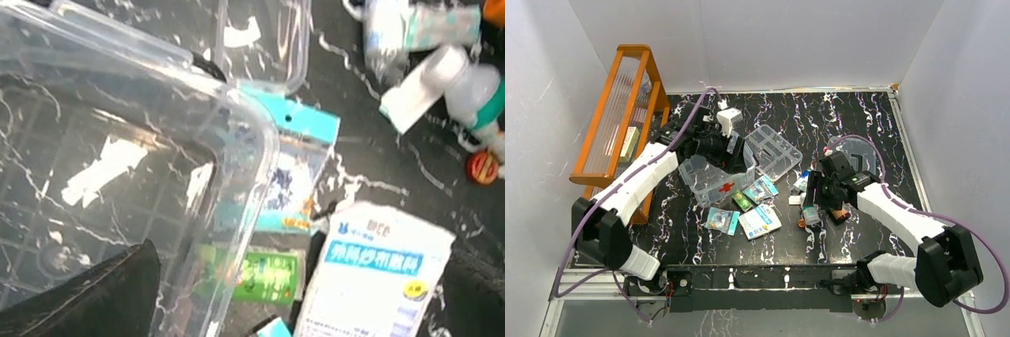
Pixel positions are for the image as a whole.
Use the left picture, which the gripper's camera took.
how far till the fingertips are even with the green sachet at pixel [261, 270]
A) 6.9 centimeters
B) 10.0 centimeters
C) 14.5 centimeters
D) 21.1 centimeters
B
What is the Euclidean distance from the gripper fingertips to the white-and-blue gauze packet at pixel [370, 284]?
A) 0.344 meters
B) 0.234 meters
B
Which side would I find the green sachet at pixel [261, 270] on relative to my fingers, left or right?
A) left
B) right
A
